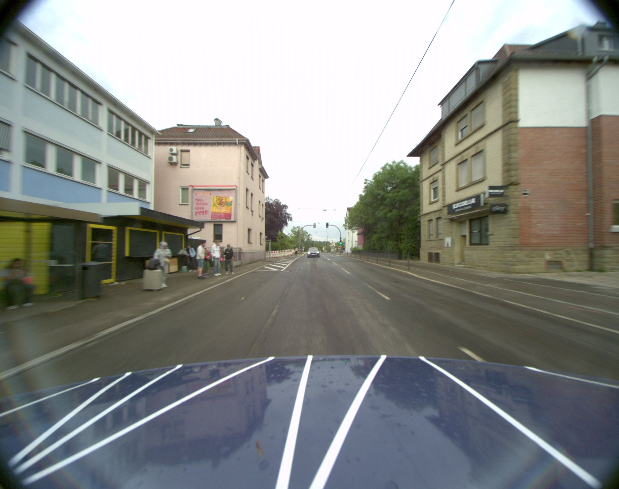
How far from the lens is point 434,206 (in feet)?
61.7

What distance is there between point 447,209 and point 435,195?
4.00 metres

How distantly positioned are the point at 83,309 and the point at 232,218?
43.3 feet

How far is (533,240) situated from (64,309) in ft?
61.0

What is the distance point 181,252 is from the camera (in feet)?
41.6

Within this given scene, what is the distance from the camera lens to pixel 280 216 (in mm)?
40100

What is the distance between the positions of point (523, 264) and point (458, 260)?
4385 mm

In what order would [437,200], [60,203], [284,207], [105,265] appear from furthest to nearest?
1. [284,207]
2. [437,200]
3. [60,203]
4. [105,265]

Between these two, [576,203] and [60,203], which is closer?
[60,203]

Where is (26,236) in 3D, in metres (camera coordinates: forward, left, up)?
(5.81, 7.60, 0.29)

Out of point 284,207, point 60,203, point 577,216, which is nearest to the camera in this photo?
point 60,203

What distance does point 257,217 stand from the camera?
76.5 feet

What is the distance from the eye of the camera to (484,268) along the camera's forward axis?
41.7 feet

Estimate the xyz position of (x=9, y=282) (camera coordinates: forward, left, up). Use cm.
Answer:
(523, 725, -86)

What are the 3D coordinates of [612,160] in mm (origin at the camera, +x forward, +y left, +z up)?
(10505, -14605, 4179)

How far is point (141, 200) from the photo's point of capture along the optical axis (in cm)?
1527

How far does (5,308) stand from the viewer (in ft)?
16.5

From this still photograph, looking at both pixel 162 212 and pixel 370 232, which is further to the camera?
pixel 370 232

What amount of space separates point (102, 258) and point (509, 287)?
51.9 ft

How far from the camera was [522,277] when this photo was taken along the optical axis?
414 inches

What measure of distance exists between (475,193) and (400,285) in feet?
29.9

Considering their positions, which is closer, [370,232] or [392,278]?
[392,278]

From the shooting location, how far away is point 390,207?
938 inches
